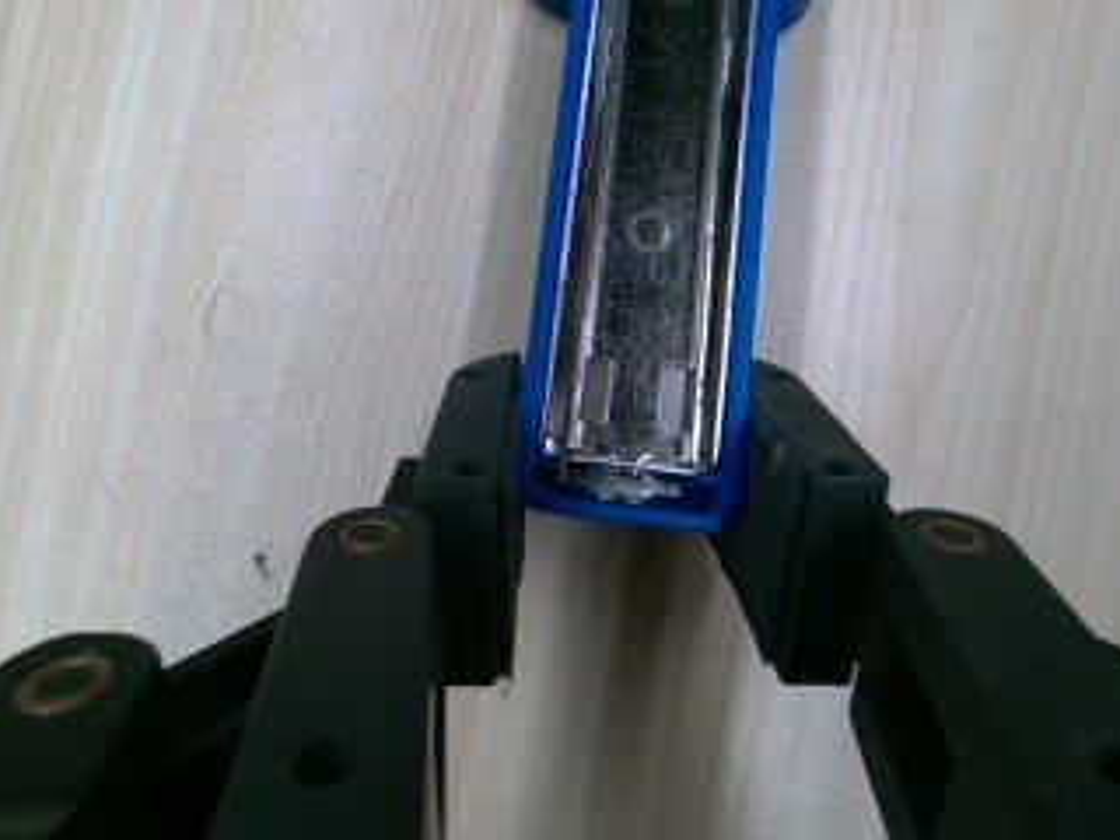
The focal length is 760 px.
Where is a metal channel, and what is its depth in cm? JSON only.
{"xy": [645, 267], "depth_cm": 9.3}
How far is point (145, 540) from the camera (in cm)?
11.7
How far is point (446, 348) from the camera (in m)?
0.121
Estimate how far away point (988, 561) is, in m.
0.069
